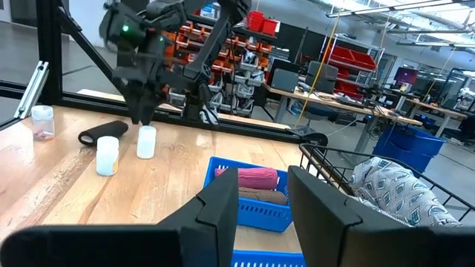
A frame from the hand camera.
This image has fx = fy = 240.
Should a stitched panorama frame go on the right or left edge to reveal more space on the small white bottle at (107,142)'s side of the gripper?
left
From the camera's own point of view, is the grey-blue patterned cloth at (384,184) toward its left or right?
right
